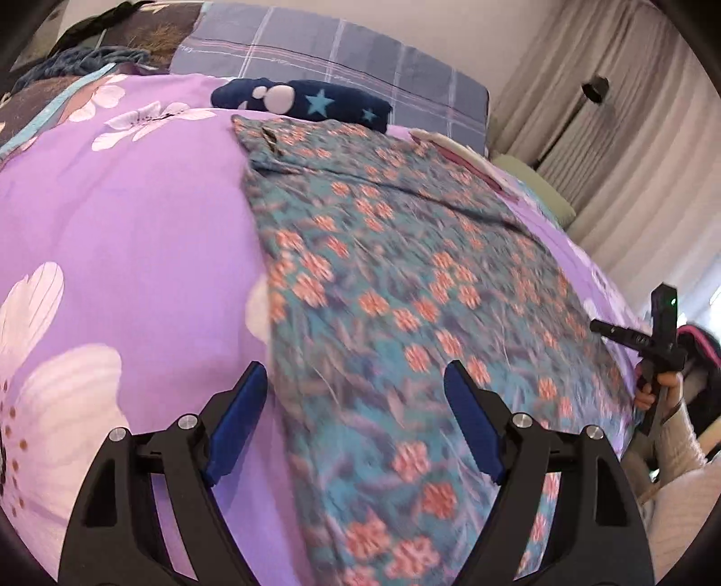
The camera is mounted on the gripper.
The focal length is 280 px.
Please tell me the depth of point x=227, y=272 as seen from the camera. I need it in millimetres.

139 mm

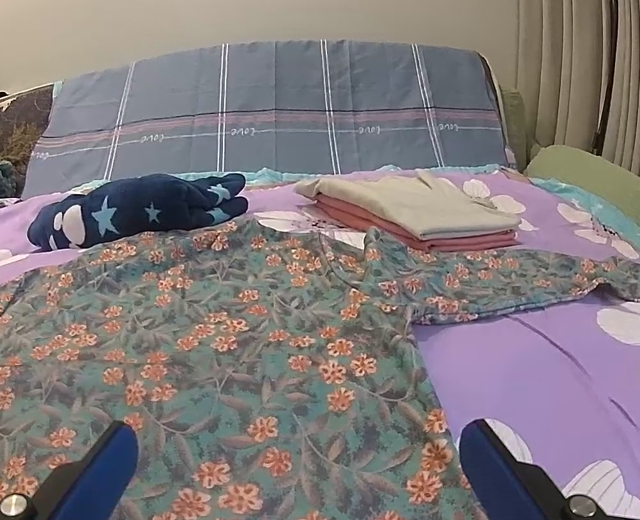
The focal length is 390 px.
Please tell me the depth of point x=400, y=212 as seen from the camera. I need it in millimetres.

450 mm

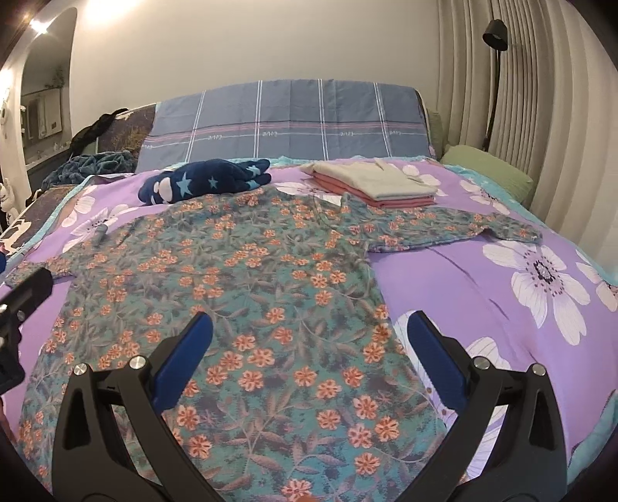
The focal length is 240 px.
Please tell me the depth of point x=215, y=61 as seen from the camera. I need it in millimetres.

961 mm

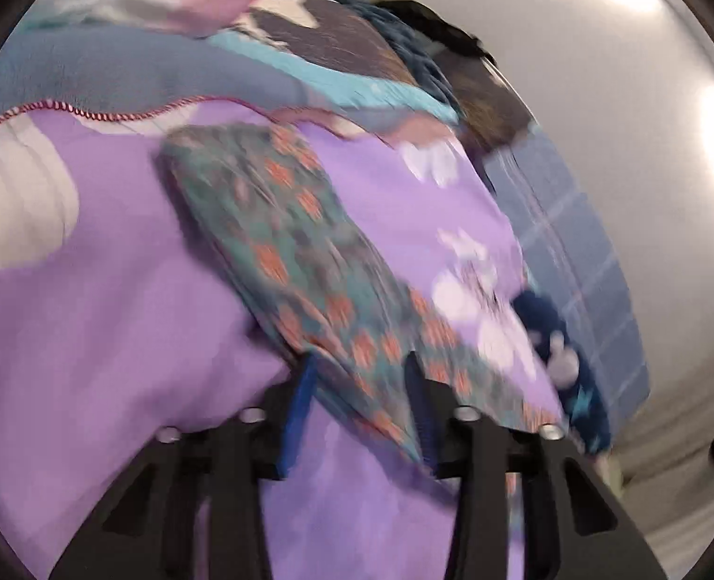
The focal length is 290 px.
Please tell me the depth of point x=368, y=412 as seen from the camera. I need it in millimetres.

109 mm

